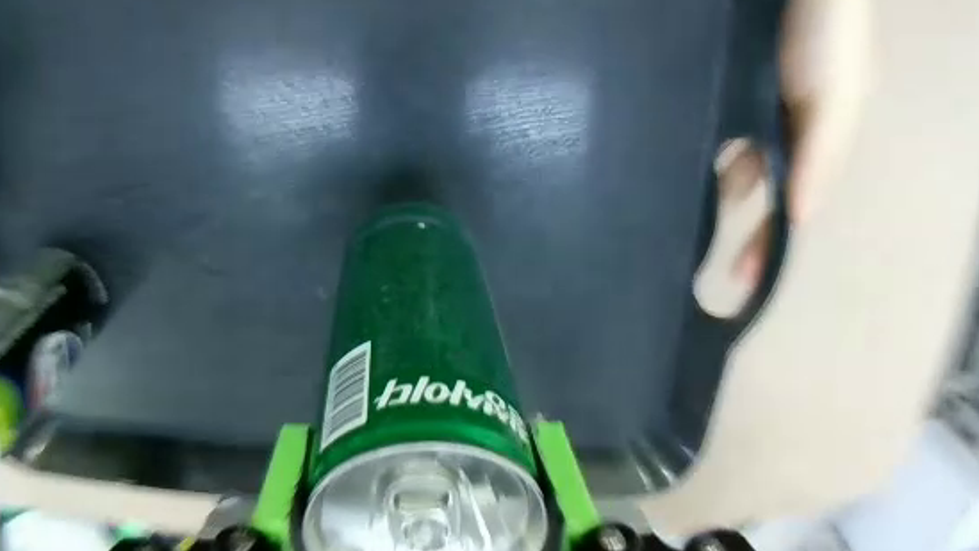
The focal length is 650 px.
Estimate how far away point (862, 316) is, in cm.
50.8
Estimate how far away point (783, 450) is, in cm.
55.8
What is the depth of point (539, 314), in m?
0.332
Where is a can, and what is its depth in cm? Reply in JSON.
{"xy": [427, 514], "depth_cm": 11.4}
